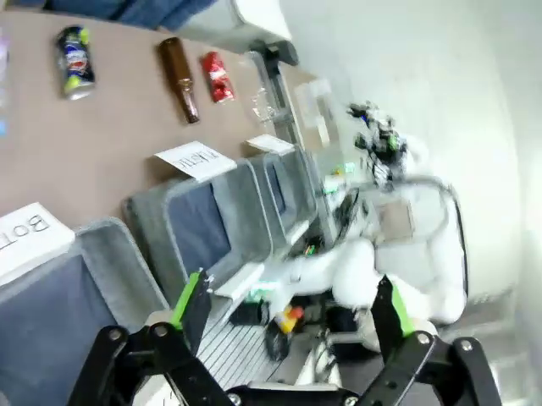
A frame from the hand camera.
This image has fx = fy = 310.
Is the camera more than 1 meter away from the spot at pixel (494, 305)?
yes
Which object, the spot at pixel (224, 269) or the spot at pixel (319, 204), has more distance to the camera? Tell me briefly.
the spot at pixel (319, 204)
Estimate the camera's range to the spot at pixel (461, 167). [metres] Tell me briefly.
Somewhere near 2.86 meters.
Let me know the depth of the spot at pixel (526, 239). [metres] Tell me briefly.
Roughly 2.70 meters.
